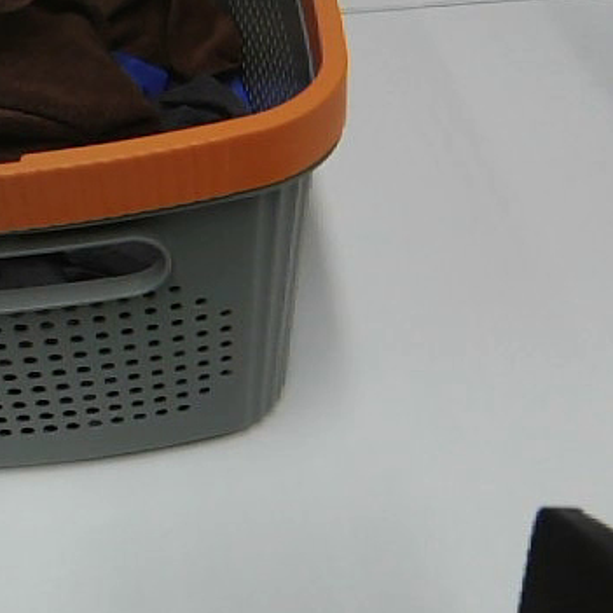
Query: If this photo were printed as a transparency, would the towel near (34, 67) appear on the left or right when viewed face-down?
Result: right
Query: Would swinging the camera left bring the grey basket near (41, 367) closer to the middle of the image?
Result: yes
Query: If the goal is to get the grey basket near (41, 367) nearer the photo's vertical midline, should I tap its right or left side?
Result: left
